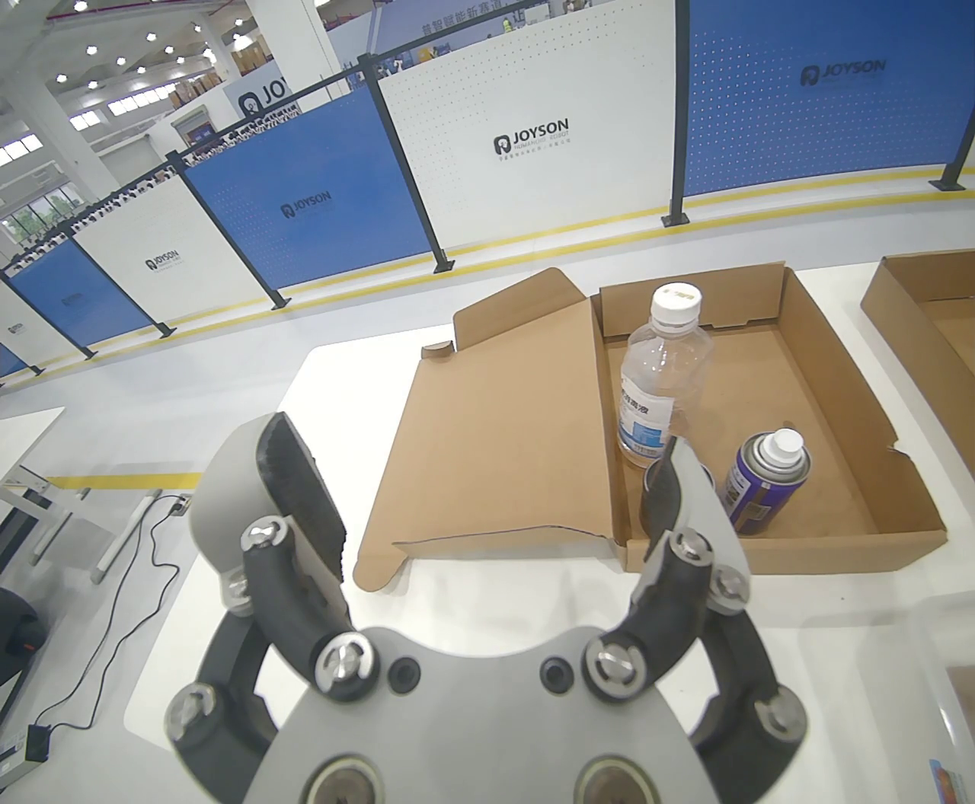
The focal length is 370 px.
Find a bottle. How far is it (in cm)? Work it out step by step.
Position in the image: (663, 381)
Endpoints: (622, 360), (698, 386)
Size in the image = sqrt((698 - 622)^2 + (386 - 360)^2) = 80 px
True size: about 5.7 cm
Distance = focal length * true size / size in the image = 370 * 5.7 / 80 = 26.4 cm
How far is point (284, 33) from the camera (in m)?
2.199
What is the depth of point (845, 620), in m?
0.246
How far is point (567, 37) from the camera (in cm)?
155.5
